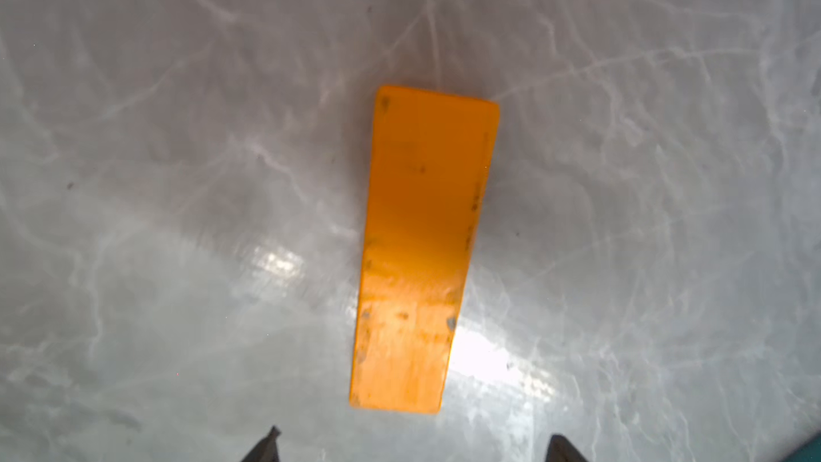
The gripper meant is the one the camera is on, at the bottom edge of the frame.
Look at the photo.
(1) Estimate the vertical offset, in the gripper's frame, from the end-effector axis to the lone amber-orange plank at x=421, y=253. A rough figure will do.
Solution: up 0.04m
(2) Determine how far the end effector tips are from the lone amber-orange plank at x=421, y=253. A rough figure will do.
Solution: ~0.05m
